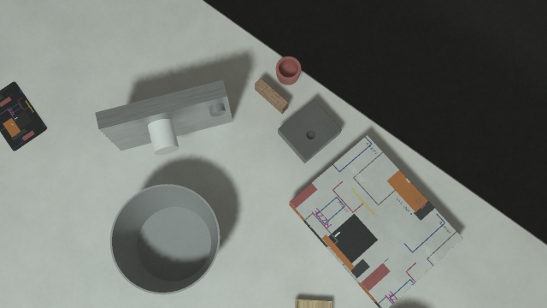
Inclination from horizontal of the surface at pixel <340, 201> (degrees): 0
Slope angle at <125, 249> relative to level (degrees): 78
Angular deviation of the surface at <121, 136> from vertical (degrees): 0
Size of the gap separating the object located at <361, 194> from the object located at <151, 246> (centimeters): 9.9
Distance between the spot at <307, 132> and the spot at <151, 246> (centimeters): 25.1
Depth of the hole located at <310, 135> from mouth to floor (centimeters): 0.7
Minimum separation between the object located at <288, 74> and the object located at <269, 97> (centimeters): 1.8
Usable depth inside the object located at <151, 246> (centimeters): 7.0
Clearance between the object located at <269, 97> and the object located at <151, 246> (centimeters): 16.6
